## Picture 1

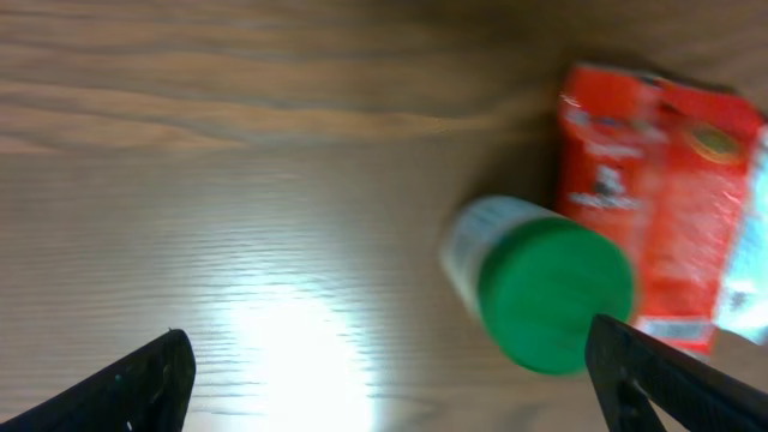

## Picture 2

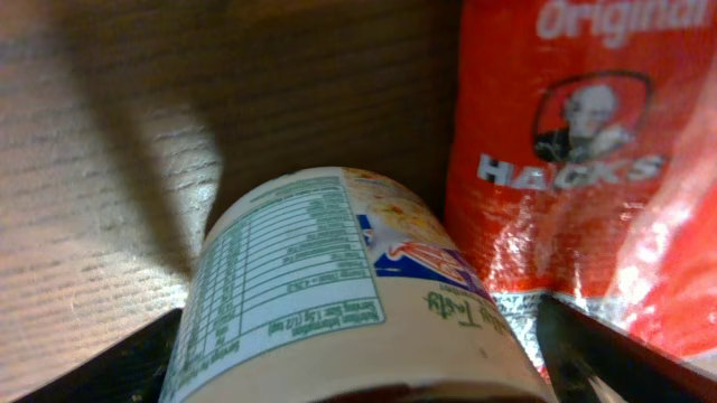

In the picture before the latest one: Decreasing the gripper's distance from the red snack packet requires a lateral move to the right.
